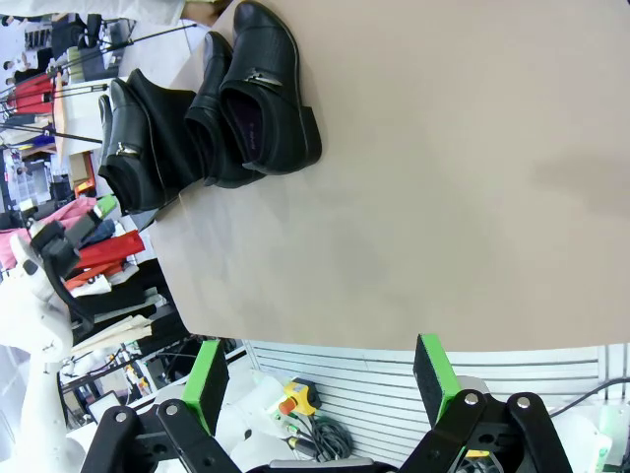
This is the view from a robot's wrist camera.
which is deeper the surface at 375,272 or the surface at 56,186 surface at 56,186
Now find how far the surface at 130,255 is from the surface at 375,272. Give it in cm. 182.5
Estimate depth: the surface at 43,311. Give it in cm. 46.7
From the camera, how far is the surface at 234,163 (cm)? 50.0
